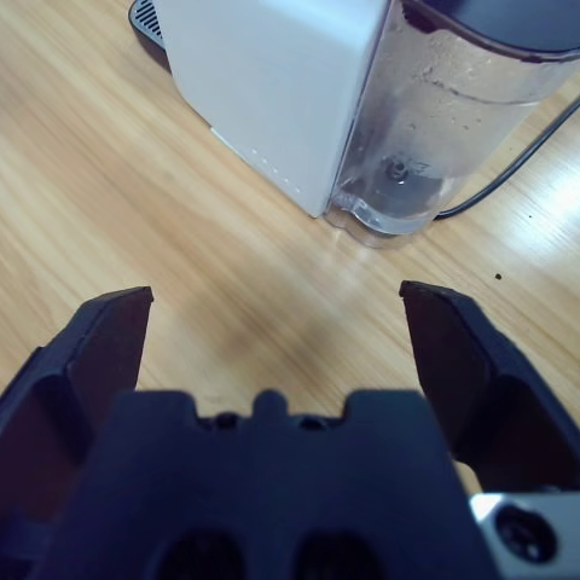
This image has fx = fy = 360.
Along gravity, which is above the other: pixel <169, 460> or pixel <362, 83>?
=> pixel <169, 460>
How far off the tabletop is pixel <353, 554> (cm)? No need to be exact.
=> 21
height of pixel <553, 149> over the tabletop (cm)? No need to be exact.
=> 0
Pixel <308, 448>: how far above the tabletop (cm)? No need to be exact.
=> 20
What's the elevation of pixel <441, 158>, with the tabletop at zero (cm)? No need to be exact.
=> 11
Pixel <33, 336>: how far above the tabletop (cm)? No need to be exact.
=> 0
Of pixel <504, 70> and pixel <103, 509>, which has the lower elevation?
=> pixel <504, 70>
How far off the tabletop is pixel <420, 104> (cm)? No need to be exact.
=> 13
